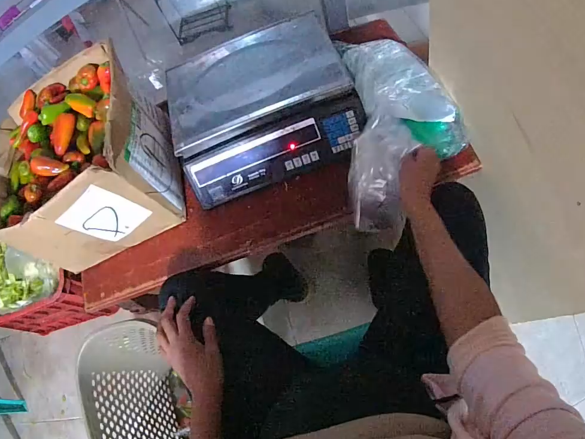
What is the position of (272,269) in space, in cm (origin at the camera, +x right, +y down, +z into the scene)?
(-5.6, 13.8, 100.2)

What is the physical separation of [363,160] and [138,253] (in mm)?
478

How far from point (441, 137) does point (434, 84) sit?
0.105 metres

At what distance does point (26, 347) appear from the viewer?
1188 millimetres

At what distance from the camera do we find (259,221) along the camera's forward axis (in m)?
0.675

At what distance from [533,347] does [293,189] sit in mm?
822

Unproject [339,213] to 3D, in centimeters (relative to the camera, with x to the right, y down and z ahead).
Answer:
(8.5, -1.0, 65.8)

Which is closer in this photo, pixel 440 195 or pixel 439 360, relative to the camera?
pixel 439 360

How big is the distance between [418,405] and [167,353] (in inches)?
14.38

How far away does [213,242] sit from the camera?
2.244ft

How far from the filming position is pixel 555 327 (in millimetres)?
839

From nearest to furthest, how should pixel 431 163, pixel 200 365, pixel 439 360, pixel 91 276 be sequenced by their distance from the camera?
pixel 439 360 < pixel 200 365 < pixel 431 163 < pixel 91 276

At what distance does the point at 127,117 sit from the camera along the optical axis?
54.1cm

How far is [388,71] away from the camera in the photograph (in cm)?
67.0

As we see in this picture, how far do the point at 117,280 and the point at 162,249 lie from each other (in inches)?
4.95

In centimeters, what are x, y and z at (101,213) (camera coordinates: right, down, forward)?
(-32.1, -1.2, 56.3)

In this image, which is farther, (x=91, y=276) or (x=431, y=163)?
(x=91, y=276)

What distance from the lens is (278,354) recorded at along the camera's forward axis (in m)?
0.602

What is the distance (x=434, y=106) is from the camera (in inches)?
25.00

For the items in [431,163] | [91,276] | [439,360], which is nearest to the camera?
[439,360]

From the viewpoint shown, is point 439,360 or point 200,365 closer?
point 439,360

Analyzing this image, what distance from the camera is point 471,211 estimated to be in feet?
1.767

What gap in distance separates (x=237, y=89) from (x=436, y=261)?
46.5 centimetres
